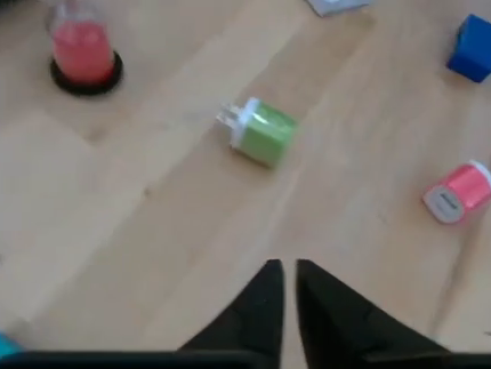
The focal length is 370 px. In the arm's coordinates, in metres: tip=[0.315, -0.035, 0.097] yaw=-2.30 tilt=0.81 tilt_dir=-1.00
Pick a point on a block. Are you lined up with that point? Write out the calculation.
Block: pixel (472, 62)
Where the gripper would land if lowered straight down: (222, 318)
Gap right in the picture ≈ 0.205 m
Gap up in the picture ≈ 0.214 m
Picture right, in the arm's axes = (cos(yaw), sin(yaw)) = (cos(-2.30), sin(-2.30)) = (-0.666, -0.746)
Picture up, in the arm's axes = (-sin(yaw), cos(yaw)) = (0.746, -0.666)
Move = gap right · picture right + gap up · picture up = 0.205 · (-0.666, -0.746) + 0.214 · (0.746, -0.666) = (0.023, -0.295) m
Goal = tip + move = (0.315, -0.035) + (0.023, -0.295) = (0.338, -0.330) m
Length of the move = √(0.023² + (-0.295)²) = 0.296 m
Lined up (within 0.02 m)? 0.296 ≥ 0.02, so no
